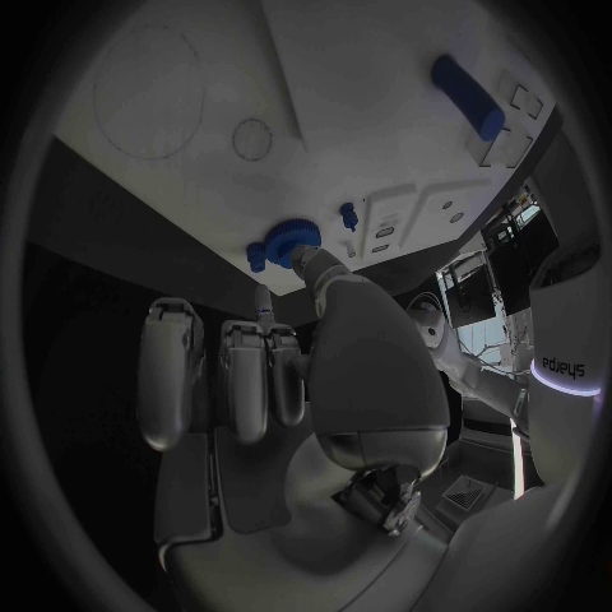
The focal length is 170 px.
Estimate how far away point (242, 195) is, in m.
0.115
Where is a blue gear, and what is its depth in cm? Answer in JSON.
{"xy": [283, 236], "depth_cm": 15.5}
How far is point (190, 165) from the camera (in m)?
0.079
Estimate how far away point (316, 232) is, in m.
0.164
